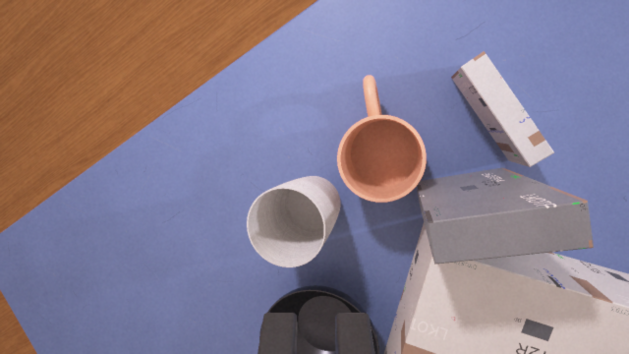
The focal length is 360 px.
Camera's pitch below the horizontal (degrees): 75
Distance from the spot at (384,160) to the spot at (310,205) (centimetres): 8.9
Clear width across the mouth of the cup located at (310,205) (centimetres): 6.2
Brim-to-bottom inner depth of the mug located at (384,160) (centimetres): 6.4
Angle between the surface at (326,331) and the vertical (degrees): 90
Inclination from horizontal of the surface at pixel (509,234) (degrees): 0
